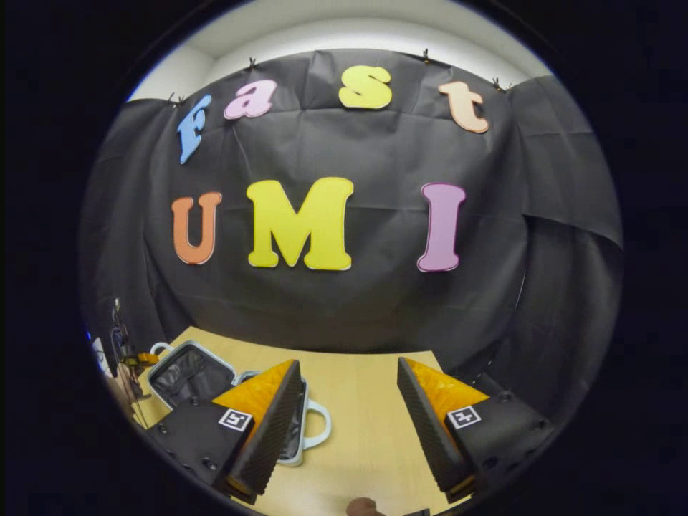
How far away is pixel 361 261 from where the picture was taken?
0.758 meters

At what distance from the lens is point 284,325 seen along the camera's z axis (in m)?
0.835

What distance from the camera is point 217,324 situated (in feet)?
2.871

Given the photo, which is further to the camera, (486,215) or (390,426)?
(486,215)

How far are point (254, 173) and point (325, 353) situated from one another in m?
0.797

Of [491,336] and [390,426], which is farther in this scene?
[491,336]

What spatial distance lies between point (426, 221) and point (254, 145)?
0.661 metres

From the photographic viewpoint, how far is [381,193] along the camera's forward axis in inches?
28.00

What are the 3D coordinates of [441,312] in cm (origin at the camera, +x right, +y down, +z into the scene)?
(35.7, 21.6, 78.4)

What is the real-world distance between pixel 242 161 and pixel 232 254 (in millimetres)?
389

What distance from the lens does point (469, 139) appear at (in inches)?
25.56

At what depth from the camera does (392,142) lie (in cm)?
67.5

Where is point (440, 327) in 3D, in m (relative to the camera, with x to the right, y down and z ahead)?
(0.364, 0.287, 0.797)

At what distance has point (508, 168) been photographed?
0.677 meters

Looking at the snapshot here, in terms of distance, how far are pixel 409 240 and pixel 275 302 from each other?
1.722 ft

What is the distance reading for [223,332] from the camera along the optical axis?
0.882m

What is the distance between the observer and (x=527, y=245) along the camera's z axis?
72.8 centimetres

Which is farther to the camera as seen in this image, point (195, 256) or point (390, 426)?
point (195, 256)

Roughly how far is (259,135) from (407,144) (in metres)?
0.506

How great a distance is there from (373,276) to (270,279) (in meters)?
0.356

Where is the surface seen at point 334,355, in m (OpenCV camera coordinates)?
(-0.037, 0.415, 0.825)
